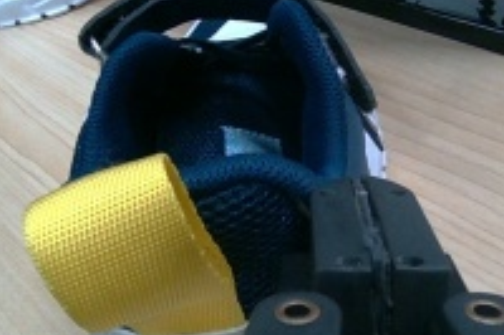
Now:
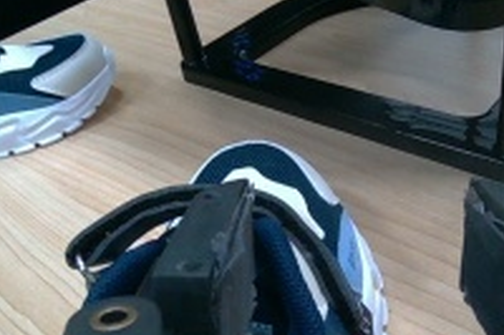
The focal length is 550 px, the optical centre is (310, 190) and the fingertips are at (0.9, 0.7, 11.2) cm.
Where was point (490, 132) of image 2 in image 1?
[501, 6]
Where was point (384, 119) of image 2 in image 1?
out of view
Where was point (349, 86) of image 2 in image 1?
out of view
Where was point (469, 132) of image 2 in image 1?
[481, 8]
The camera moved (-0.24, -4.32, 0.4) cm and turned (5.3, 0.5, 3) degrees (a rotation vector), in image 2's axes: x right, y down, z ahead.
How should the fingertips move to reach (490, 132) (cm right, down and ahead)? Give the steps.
In image 1: (501, 6)
Lens distortion: small
Without the rotation = (501, 6) rotated by (-5.3, -0.5, -3) degrees = (482, 52)
Disparity in y = 52 − 132 = -80 px
Pixels from centre = 52 − 190 = -138 px
Depth = (focal length × move down − pixels from centre × move ahead) ÷ disparity = (550 × (-4.32) − (-138) × 0.4) ÷ (-80) = (-2376 − (-55.2)) ÷ (-80) = -2320.8 ÷ (-80) = 29.0 cm
Right of the camera = (x − centre x) × depth ÷ focal length = (490 − 310) × 29.0 ÷ 550 = 9.5 cm
Down from the camera = (y − centre y) × depth ÷ focal length = (132 − 190) × 29.0 ÷ 550 = -3.1 cm
From the fingertips = (right, down, depth) − fingertips = (9.5, -3.1, 29.0) − (0.9, 0.7, 11.2) = (8.6, -3.8, 17.8) cm
Would the fingertips close on that exact spot? no
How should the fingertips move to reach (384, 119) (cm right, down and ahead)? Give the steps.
In image 1: out of view, so can't triangulate
Depth ≈ 31.7 cm
Right of the camera = (x − centre x) × depth ÷ focal length = (384 − 310) × 31.7 ÷ 550 = 4.3 cm
Down from the camera = (y − centre y) × depth ÷ focal length = (119 − 190) × 31.7 ÷ 550 = -4.1 cm
From the fingertips = (right, down, depth) − fingertips = (4.3, -4.1, 31.7) − (0.9, 0.7, 11.2) = (3.4, -4.8, 20.5) cm
Would the fingertips close on that exact spot? no
